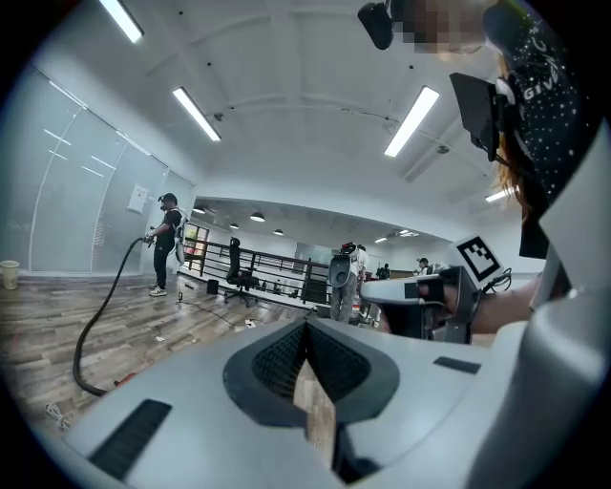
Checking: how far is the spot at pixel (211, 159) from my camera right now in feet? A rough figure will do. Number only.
11
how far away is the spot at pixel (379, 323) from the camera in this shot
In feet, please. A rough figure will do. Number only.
8
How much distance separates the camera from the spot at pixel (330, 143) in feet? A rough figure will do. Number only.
10
